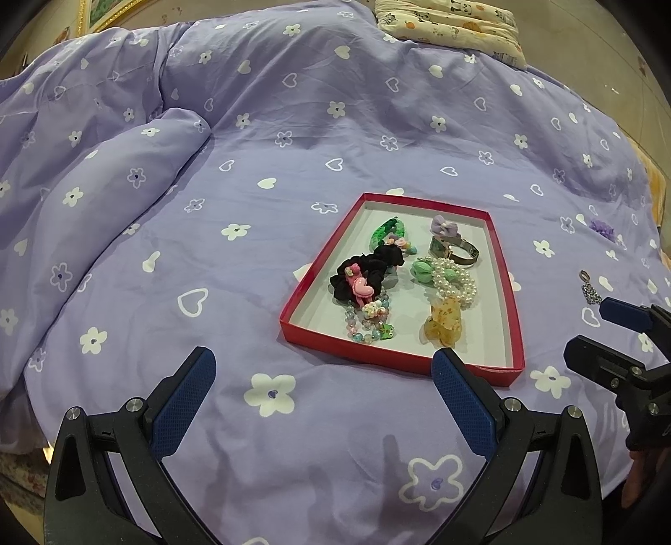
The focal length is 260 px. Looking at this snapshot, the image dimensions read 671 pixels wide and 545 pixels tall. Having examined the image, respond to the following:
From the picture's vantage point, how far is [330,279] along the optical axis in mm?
276

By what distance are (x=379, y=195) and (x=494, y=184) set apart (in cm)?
27.3

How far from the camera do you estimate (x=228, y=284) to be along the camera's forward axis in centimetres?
28.5

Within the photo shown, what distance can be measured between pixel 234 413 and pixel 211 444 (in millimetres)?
34

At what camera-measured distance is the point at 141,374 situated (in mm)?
193

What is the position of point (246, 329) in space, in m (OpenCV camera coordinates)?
(-0.073, 0.051, 0.235)

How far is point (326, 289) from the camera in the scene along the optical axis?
277mm

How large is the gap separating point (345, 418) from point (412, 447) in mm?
55

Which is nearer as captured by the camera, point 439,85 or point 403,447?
point 403,447

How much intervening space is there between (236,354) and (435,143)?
579 millimetres

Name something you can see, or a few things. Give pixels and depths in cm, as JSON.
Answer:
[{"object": "lilac floral duvet", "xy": [294, 138], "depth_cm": 52.6}, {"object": "red tray", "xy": [510, 294], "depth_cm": 21.7}]

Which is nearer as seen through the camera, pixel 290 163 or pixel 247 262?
pixel 247 262

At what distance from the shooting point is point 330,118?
504mm

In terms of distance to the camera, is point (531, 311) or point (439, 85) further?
point (439, 85)

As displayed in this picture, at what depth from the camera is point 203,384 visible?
93mm

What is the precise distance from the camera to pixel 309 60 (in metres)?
0.44

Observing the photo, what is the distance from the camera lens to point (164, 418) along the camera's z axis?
63 millimetres

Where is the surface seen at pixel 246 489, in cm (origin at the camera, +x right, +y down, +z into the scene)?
(-5.6, 15.5, 13.4)
